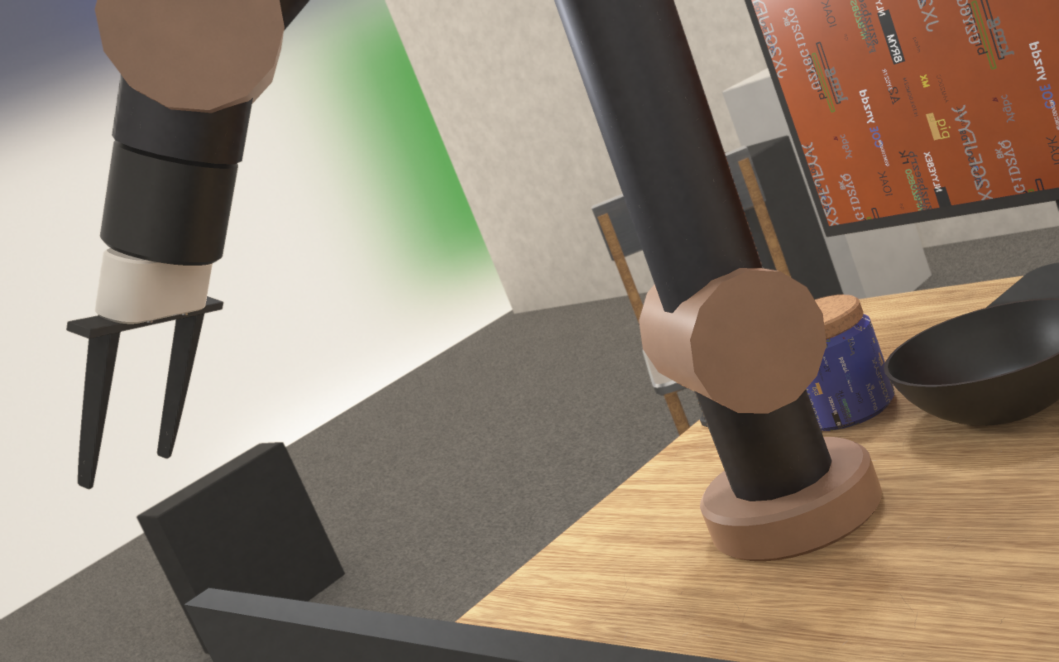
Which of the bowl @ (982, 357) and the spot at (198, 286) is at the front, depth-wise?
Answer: the spot at (198, 286)
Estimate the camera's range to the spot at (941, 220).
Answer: 447.6 cm
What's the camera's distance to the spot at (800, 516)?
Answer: 77.9 cm
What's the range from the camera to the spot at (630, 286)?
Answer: 296.3 cm
